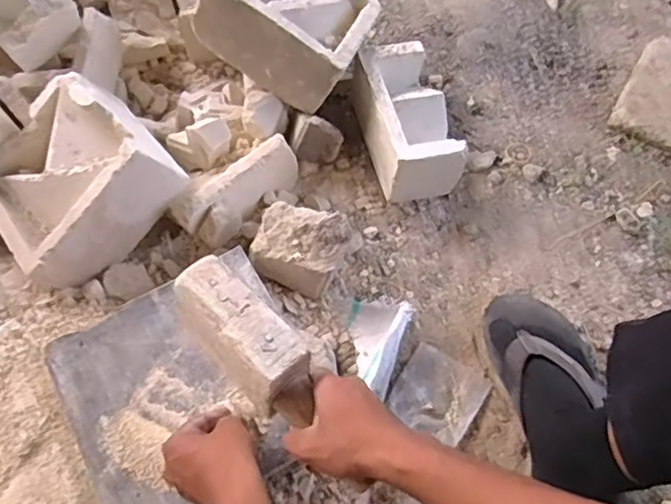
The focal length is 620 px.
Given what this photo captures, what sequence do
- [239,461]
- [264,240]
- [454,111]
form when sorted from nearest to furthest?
[239,461] → [264,240] → [454,111]

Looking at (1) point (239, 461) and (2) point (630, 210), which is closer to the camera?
(1) point (239, 461)

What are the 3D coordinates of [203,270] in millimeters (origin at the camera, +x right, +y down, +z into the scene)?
(-122, 17, 577)

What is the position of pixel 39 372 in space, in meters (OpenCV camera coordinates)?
(-0.328, 0.133, 0.694)

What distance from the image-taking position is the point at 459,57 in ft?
3.231

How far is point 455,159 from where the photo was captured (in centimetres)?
80.6

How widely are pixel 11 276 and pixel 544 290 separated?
0.681 m

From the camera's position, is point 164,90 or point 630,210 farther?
point 164,90

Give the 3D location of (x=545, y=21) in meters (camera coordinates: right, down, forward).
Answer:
(0.361, -0.395, 1.062)

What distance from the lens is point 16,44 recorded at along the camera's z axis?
0.806 meters

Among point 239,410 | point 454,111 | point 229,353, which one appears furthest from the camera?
point 454,111

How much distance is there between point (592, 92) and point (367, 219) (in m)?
0.414

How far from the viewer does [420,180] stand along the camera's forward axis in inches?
32.51

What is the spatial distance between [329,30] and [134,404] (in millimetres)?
548

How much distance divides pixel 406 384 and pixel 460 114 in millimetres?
433

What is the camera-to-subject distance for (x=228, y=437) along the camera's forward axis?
1.751ft

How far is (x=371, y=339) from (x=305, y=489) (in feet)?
0.617

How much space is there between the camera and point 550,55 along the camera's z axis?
1021 mm

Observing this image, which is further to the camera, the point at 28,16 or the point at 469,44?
the point at 469,44

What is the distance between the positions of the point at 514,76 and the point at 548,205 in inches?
9.69

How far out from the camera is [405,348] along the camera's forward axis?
2.512ft

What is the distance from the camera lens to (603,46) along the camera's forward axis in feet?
3.347

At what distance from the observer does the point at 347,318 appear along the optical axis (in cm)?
77.2
